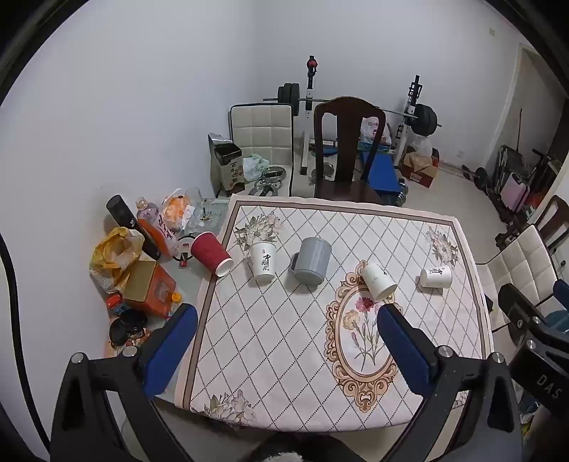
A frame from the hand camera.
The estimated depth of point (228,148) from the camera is 106.0 centimeters.
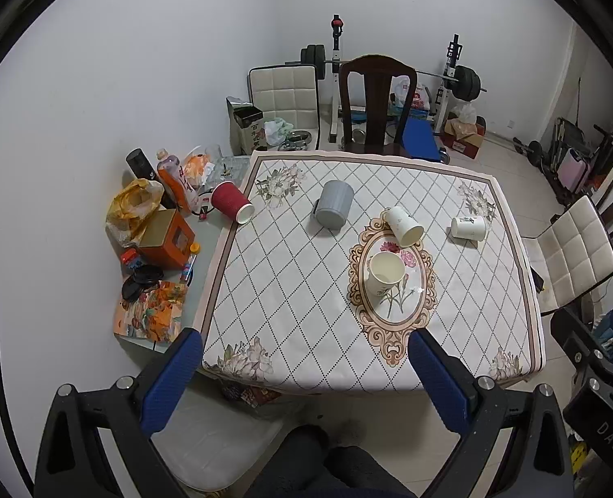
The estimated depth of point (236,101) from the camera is 108.8 centimeters.
